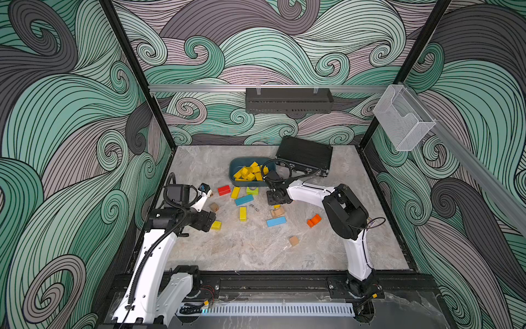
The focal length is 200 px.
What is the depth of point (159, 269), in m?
0.440
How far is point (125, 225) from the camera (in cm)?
83.9
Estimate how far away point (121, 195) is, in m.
0.813
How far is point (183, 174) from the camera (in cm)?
110.0
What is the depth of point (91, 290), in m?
0.671
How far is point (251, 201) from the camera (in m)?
0.993
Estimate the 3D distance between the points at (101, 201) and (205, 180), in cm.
45.8
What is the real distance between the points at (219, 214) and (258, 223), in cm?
19.3
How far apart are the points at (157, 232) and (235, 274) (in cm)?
45.0
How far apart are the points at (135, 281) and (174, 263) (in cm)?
44.2
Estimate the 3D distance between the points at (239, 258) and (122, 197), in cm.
54.4
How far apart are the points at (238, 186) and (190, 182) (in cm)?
26.1
